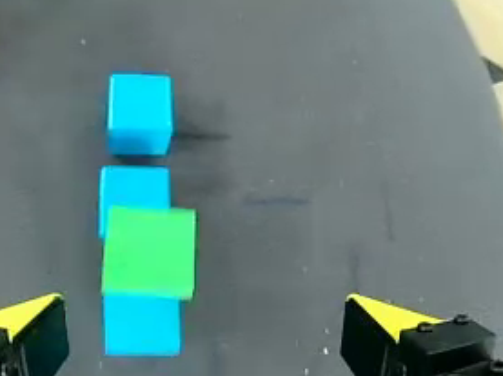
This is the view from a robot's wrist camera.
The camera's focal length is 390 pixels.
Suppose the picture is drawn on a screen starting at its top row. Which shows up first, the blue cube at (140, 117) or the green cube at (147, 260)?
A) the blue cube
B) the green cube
A

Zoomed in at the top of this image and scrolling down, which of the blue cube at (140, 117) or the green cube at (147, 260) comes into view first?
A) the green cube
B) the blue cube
B

